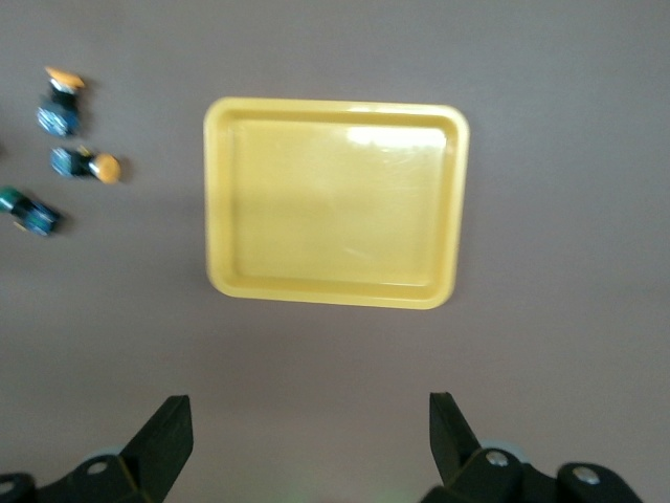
> I'm trying to figure out if point (111, 407) or point (350, 236) is closer to the camera. Which?
A. point (111, 407)
B. point (350, 236)
B
> camera to the yellow tray seen at (335, 296) distance pls
A. 27.6 cm
B. 55.6 cm
B
> Quick one: depth of point (151, 364)?
A. 125.6 cm
B. 63.1 cm
C. 249.9 cm
B
> Let me know the depth of point (202, 287).
A. 59.6 cm
B. 119.0 cm
A
> Tell me the distance from the viewpoint to point (645, 233).
A. 11.8 cm
B. 52.5 cm
C. 24.9 cm
B
> What's the depth to point (365, 241)?
A. 56.2 cm
B. 84.3 cm
A
> I'm wondering how far the yellow tray seen at (335, 296) is from point (409, 340).
A. 13.0 cm
B. 2.2 cm
C. 4.0 cm
D. 7.2 cm
A
> depth of point (409, 340)
A. 112.7 cm
B. 216.7 cm
C. 416.7 cm
D. 58.6 cm
D
